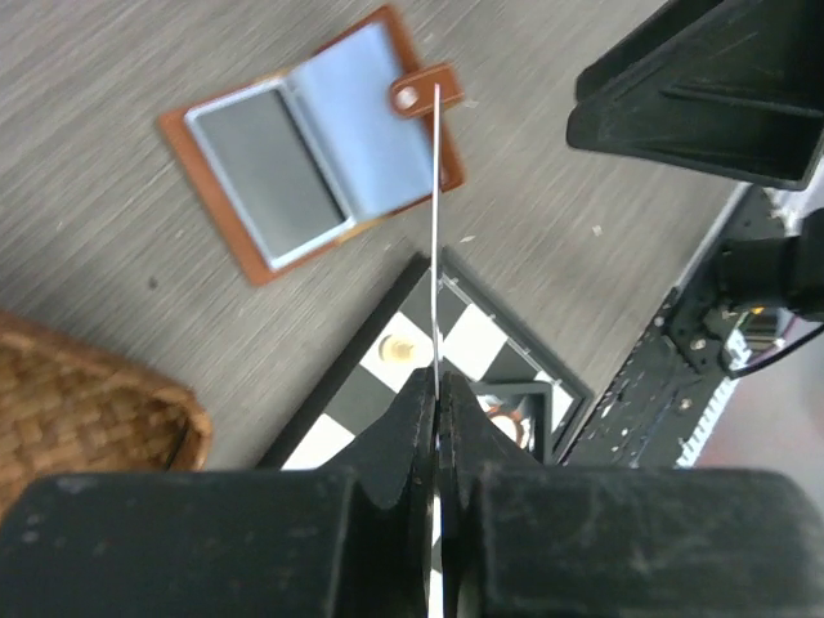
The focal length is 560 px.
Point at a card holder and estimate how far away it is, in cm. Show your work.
Location: (301, 148)
Endpoints: (203, 204), (453, 74)
Apparent size = √((453 - 203)² + (204 - 74)²) = 282 px
Real size ≈ 15.3 cm
Depth = focal length × real size / apparent size = 560 × 15.3 / 282 = 30.4 cm
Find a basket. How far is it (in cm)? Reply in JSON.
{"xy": [25, 406], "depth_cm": 26.5}
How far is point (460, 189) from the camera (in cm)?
38.8
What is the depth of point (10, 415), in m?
0.263
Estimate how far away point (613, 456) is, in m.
0.460
